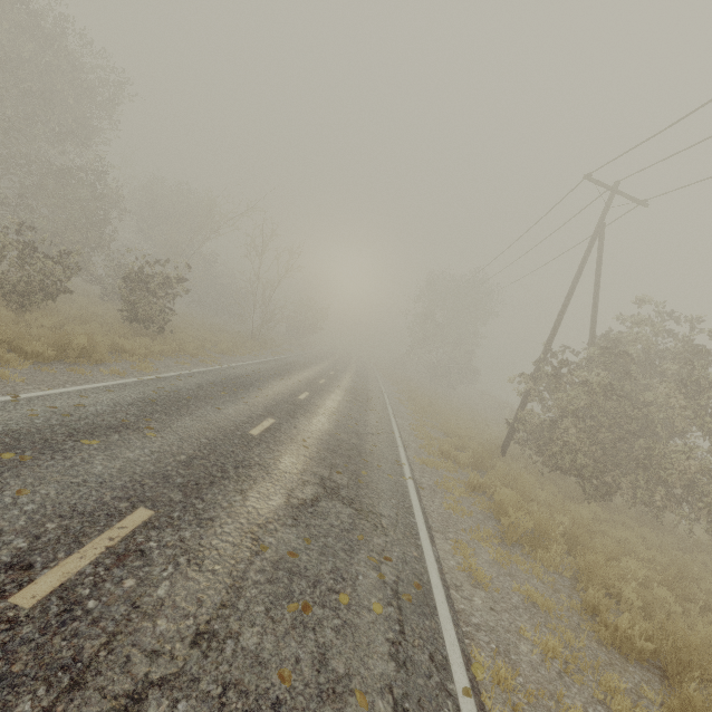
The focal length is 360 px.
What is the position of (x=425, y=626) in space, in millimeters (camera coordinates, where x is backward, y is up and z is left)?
(-3868, -2934, -754)

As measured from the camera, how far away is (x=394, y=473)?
8.35m

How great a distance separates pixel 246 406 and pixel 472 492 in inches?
252

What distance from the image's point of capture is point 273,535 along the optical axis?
14.5 ft

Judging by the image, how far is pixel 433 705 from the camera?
3.00 m

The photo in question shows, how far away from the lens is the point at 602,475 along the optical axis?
1163cm

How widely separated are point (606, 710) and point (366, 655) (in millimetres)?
2821

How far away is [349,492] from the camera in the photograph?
6421mm

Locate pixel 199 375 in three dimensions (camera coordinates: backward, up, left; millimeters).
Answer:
(-11505, -634, 5058)

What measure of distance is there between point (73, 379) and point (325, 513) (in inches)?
267

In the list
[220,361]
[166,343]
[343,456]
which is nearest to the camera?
[343,456]

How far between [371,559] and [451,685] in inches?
62.2

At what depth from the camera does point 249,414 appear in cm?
885

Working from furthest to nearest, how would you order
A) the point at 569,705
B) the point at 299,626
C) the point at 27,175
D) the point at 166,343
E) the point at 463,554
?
the point at 27,175, the point at 166,343, the point at 463,554, the point at 569,705, the point at 299,626

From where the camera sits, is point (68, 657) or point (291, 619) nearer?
point (68, 657)

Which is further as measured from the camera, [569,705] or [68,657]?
[569,705]

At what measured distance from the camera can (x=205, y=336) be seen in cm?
2082

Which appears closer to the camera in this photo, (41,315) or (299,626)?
(299,626)

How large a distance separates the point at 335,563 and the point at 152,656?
2178mm

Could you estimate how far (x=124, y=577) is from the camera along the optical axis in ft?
10.2

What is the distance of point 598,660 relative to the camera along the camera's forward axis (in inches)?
170

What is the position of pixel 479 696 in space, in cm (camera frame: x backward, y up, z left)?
(-333, -318, -115)

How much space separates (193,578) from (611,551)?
8.31m
